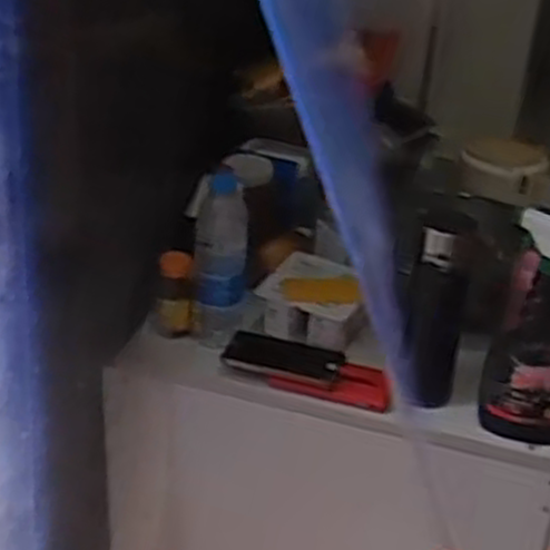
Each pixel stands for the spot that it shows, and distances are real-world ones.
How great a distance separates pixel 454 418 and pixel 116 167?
60.4cm

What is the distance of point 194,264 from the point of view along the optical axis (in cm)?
108.1

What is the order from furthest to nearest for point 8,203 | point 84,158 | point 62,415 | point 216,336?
point 84,158, point 216,336, point 62,415, point 8,203

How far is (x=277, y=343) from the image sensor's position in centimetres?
108.4

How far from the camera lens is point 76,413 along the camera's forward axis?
1.02m

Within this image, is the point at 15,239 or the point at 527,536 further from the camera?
the point at 527,536

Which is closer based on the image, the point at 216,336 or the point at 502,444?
the point at 502,444

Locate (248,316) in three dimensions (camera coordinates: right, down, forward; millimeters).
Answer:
(-33, 52, 1118)

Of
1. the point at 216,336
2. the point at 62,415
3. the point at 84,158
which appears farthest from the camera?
the point at 84,158

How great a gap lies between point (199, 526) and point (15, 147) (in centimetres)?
61.7

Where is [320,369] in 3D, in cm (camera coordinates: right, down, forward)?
(5.2, 10.9, 103.6)

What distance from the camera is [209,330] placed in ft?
3.68

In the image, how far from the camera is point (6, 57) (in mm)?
732

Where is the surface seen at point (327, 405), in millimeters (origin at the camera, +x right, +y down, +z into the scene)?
(61, 151, 1035)

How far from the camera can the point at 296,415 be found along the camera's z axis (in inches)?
41.57

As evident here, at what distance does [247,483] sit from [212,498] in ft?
0.18

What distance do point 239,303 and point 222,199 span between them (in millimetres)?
144

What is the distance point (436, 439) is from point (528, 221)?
272 millimetres

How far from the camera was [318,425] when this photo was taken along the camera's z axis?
3.464ft

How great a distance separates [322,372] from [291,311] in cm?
10.3

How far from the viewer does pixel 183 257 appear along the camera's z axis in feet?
3.61

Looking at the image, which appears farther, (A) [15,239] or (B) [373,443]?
(B) [373,443]

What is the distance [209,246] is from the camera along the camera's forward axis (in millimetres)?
1073
